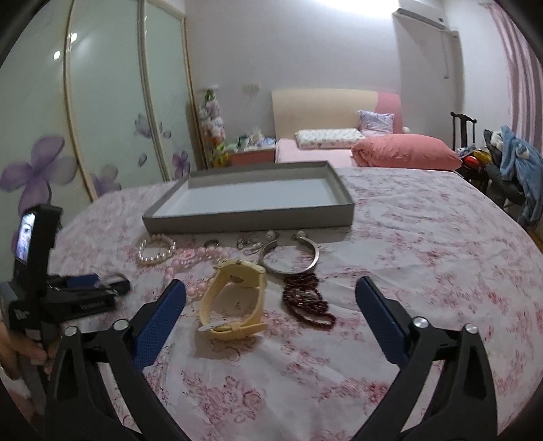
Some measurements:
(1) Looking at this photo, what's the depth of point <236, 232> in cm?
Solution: 30 cm
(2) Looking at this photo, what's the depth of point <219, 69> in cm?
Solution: 182 cm
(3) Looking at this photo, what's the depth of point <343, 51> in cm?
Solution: 163 cm
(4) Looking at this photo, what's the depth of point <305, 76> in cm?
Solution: 184 cm
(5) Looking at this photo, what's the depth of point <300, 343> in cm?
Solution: 15 cm
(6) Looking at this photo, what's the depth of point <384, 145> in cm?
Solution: 107 cm
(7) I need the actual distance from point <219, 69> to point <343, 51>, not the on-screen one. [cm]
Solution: 139 cm
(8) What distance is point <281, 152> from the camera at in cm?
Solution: 177 cm
